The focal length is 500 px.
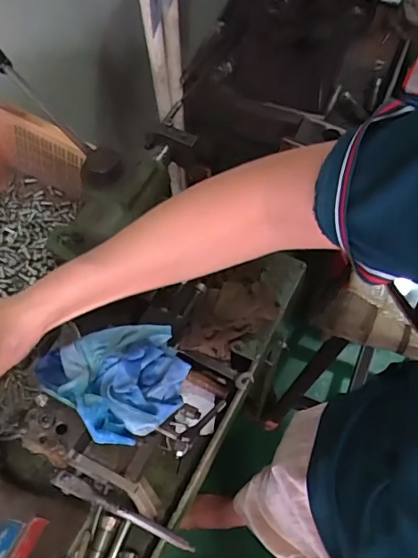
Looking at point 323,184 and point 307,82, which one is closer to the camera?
point 323,184

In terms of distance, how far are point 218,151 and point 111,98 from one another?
0.560m

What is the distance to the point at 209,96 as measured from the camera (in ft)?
3.091

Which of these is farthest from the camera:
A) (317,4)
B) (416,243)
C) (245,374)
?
(317,4)

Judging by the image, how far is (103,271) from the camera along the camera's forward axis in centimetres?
38.1

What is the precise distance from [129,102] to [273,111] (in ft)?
2.040

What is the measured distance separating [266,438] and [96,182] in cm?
102.4

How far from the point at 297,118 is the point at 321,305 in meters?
0.592

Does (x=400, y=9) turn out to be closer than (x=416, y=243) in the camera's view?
No

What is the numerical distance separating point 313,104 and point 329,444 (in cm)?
67.4

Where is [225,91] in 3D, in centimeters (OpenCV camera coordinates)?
(3.2, -34.1, 93.9)

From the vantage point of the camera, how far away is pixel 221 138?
0.944 metres

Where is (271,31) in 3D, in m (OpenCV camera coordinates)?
(0.092, -0.358, 0.752)

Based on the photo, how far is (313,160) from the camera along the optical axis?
324 millimetres

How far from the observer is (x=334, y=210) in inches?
11.75

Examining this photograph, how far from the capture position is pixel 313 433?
1.788ft

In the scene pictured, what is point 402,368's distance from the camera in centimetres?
47.2

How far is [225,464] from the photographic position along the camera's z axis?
132.3 cm

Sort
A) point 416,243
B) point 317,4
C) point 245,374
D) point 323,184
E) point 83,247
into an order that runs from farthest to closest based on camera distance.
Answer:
point 317,4, point 245,374, point 83,247, point 323,184, point 416,243

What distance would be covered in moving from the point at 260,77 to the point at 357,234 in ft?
2.070

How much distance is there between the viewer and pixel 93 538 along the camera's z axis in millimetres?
565

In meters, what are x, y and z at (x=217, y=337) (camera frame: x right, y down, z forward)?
(0.011, 0.078, 0.649)

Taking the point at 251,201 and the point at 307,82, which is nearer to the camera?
the point at 251,201
